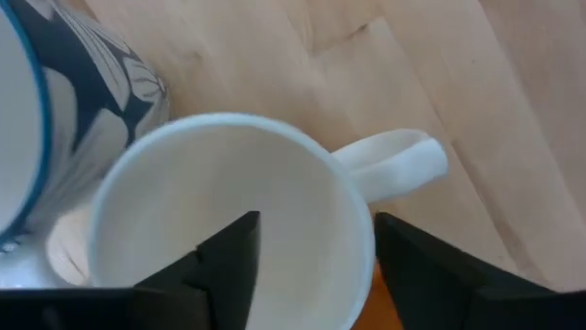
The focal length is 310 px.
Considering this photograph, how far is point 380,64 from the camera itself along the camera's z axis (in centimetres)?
17.1

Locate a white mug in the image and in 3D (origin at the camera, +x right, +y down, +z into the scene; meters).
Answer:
(211, 195), at (-0.035, 0.013, 0.132)

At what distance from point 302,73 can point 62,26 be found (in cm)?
11.2

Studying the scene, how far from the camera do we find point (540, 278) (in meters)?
0.19

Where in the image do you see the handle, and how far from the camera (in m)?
(393, 163), 0.101 m

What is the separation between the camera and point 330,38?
0.554 ft

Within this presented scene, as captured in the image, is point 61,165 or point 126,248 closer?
point 61,165

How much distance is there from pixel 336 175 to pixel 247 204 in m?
0.06

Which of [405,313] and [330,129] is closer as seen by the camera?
[405,313]

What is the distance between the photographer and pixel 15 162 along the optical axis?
2.93 inches

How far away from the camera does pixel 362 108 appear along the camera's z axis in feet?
0.57

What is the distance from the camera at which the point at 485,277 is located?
0.202ft

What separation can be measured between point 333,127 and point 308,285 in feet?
0.30

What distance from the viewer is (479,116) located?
17.5 cm

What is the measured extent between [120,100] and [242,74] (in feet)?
0.27

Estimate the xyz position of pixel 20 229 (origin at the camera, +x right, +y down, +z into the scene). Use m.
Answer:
(-0.071, 0.017, 0.079)

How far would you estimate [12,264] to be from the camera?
0.278ft

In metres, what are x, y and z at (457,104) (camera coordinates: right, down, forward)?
(0.092, -0.034, 0.174)

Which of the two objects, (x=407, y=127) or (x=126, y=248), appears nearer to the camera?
(x=126, y=248)
